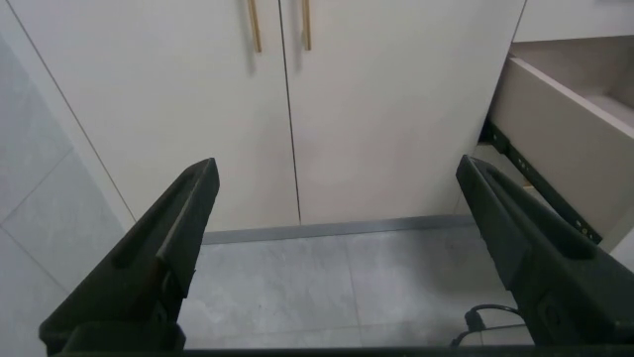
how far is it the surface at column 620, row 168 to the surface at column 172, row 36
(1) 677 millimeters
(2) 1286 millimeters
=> 1
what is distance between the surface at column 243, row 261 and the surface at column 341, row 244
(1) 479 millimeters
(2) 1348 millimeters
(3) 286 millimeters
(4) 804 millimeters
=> 3
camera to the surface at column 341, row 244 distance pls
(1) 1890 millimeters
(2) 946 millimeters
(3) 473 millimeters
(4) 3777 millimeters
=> 2
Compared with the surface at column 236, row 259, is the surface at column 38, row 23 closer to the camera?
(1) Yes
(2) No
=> 1
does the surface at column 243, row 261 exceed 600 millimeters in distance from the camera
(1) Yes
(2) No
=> 1
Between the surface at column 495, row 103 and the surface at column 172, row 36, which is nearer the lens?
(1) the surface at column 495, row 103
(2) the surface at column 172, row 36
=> 2
